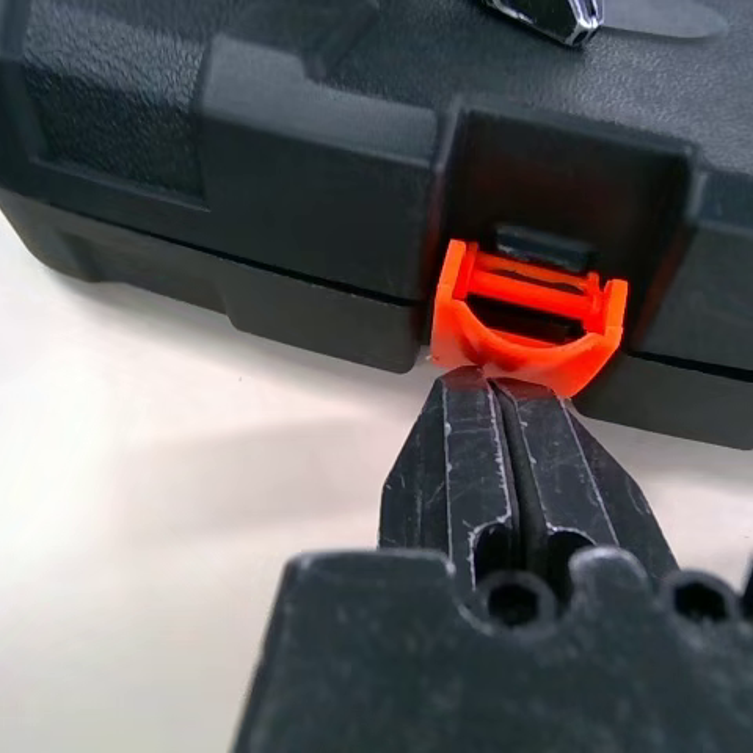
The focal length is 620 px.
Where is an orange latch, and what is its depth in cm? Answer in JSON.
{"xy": [477, 283], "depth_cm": 9.6}
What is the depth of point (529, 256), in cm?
9.9
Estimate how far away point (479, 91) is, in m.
0.097
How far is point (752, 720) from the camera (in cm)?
3.9
